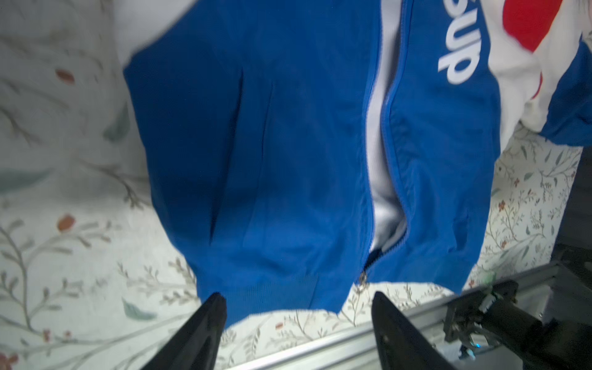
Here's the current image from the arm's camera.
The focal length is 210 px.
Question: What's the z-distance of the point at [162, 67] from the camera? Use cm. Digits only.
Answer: 12.9

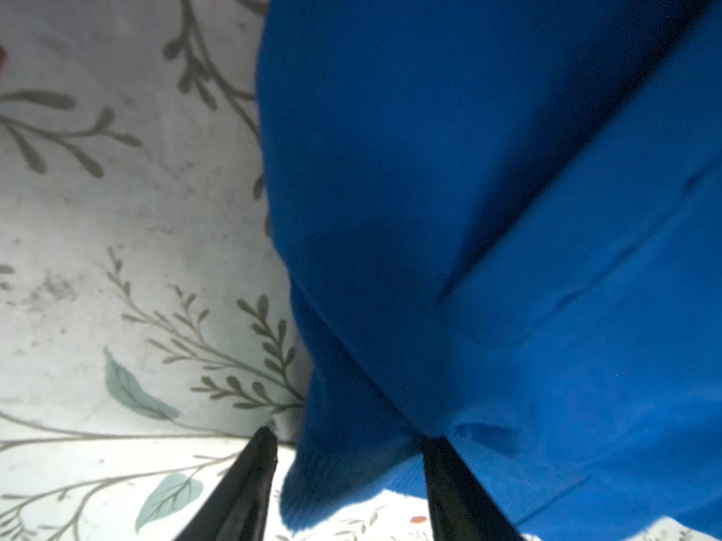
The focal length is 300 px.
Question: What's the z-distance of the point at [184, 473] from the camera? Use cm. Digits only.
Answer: 10.0

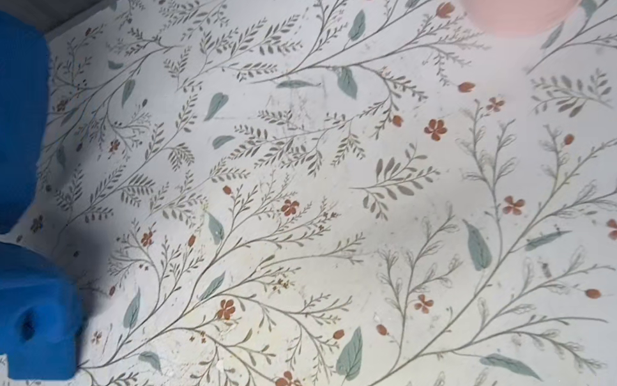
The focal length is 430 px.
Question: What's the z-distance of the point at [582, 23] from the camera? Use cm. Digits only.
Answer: 31.9

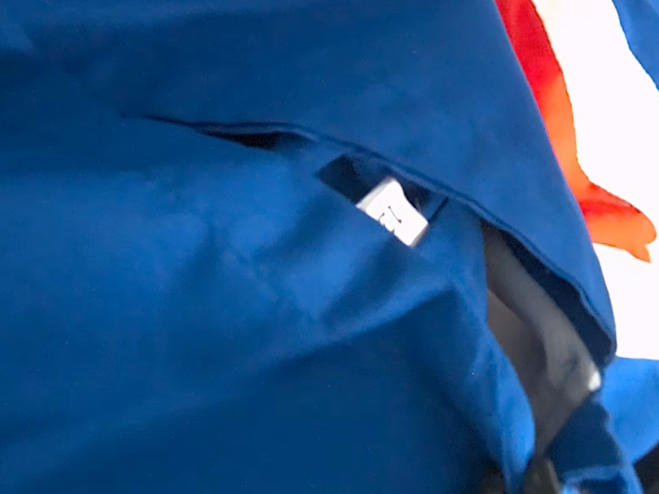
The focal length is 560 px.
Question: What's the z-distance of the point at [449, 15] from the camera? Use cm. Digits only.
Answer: 16.6

